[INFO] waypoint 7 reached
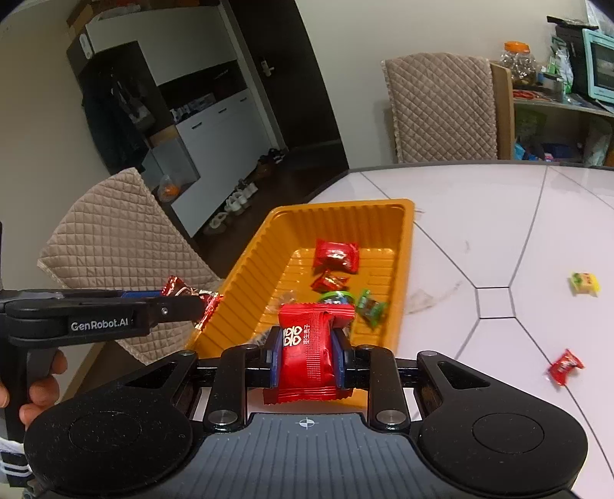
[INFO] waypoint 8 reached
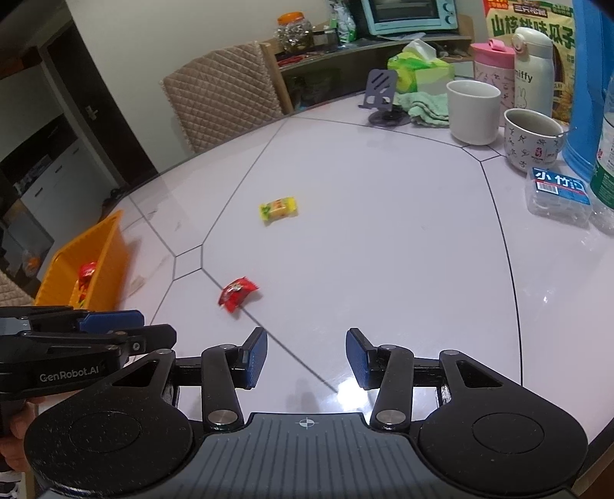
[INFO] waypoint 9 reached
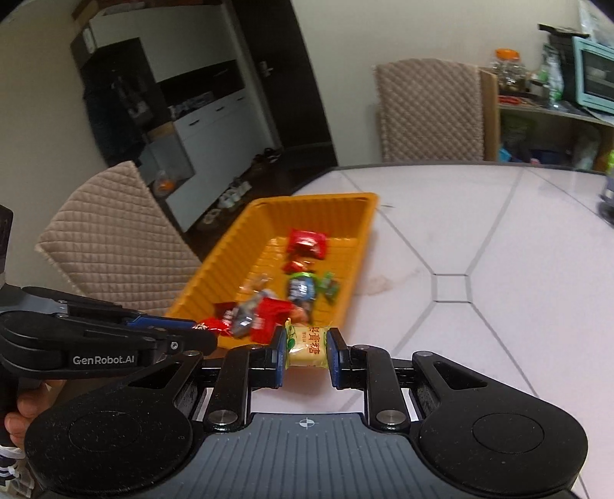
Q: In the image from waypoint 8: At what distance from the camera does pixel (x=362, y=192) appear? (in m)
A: 0.349
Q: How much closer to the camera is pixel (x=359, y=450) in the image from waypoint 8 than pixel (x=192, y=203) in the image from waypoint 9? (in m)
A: 2.143
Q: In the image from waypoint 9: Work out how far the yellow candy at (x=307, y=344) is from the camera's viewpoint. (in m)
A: 0.136
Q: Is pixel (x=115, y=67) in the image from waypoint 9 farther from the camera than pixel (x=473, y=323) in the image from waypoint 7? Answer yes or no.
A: yes
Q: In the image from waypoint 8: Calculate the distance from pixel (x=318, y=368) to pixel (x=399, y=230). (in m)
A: 0.165
